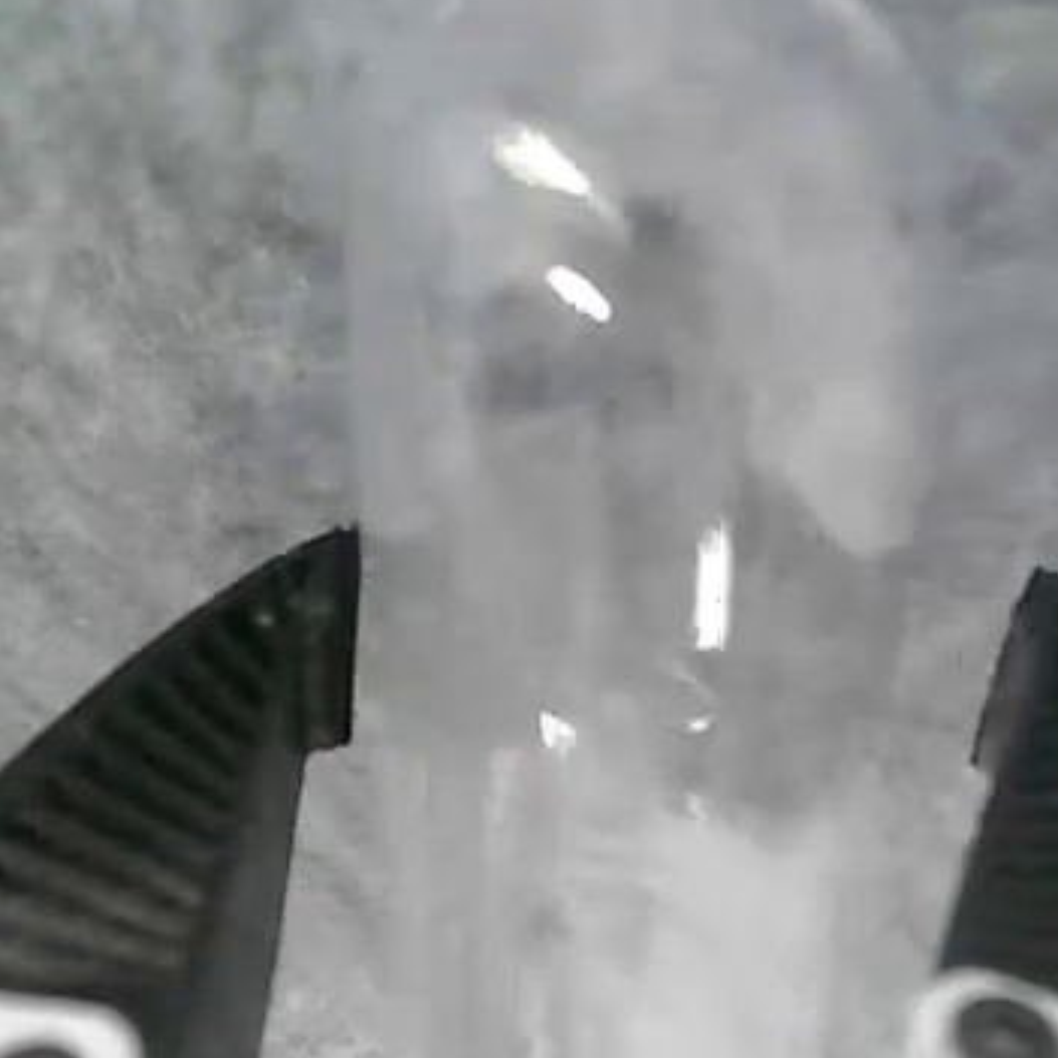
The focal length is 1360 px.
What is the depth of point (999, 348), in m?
0.128
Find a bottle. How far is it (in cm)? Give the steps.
Pixel: (643, 158)
Edges: (354, 361), (911, 361)
Size in pixels = 911 - 354 = 557 px
Real size ≈ 5.1 cm
Distance from the camera = focal length * real size / size in pixels = 1360 * 5.1 / 557 = 12.5 cm
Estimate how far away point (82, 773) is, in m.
0.093
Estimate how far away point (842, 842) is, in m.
0.149
